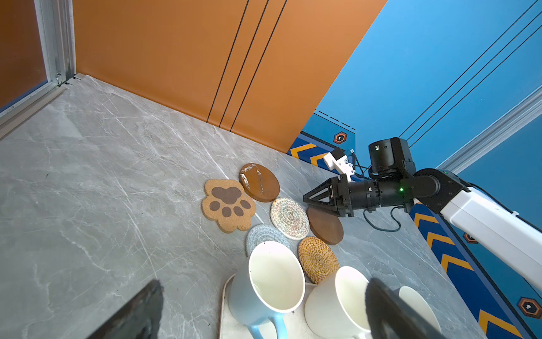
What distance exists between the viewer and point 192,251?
13.56 inches

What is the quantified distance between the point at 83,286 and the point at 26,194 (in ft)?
0.50

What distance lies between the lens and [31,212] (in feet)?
0.90

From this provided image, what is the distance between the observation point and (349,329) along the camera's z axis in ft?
0.95

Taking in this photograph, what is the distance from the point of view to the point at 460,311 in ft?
1.96

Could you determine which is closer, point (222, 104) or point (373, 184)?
point (373, 184)

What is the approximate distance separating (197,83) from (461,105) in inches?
31.23

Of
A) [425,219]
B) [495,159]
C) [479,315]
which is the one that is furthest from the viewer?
[425,219]

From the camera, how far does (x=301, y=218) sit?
1.687 feet

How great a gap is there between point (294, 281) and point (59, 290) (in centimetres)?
28.6

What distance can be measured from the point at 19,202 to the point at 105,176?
4.01 inches

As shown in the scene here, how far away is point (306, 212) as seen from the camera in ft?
1.80

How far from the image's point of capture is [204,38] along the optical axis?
1.605 feet

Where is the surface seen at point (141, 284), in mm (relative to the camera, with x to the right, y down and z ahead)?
(-176, 146, 283)

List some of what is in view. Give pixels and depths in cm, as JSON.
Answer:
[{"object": "cream cup", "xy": [338, 301], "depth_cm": 29.4}, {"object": "dark brown disc", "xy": [326, 227], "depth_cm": 53.6}, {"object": "light blue cup", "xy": [267, 288], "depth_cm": 33.4}]

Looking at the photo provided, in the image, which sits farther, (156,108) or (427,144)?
(427,144)

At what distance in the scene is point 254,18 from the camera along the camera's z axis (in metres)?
0.47

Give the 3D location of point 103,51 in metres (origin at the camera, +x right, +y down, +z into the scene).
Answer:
(-0.391, -0.256, 0.485)
